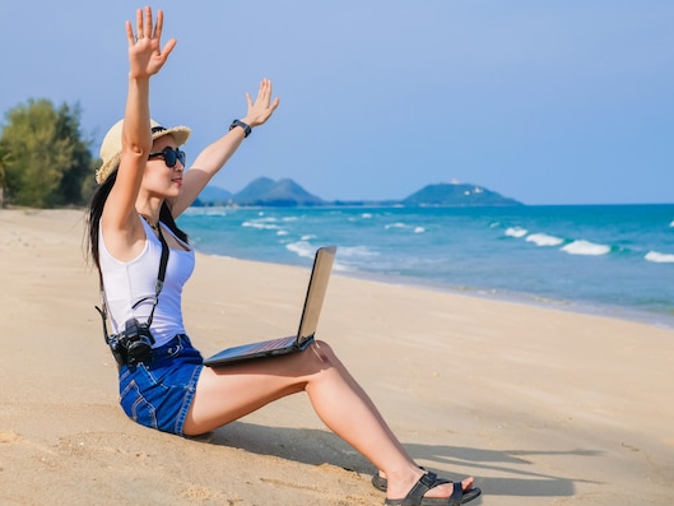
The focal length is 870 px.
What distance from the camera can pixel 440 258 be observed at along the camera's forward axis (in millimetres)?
30158

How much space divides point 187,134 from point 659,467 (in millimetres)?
3621

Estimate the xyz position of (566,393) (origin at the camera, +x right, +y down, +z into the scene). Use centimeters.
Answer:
(199, 122, 751)

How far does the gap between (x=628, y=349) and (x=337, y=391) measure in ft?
25.9

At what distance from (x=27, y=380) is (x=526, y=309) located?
11.0 m

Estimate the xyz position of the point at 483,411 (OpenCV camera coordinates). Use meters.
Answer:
(1.05, 1.14, 6.23)

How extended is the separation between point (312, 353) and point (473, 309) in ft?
33.2

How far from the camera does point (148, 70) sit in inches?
126

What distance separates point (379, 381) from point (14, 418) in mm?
3573

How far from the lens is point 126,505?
277cm

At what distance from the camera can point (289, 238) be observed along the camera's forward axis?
44263mm

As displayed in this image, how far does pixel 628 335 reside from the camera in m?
11.8

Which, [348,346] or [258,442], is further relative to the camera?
[348,346]

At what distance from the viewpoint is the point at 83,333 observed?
6.32 m

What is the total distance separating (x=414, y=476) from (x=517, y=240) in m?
43.0

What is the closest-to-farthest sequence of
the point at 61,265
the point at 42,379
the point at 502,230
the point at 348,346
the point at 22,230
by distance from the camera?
the point at 42,379 < the point at 348,346 < the point at 61,265 < the point at 22,230 < the point at 502,230

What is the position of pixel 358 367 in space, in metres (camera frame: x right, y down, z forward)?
(0.18, 0.95, 7.19)

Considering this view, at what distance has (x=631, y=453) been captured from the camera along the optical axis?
18.7 ft

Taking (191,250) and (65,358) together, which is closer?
(191,250)

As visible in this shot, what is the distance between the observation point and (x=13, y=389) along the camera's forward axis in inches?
164

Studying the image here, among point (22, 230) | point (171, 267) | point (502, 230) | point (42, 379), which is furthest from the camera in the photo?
point (502, 230)

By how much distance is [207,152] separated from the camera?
4872 millimetres

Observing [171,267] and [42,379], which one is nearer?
[171,267]
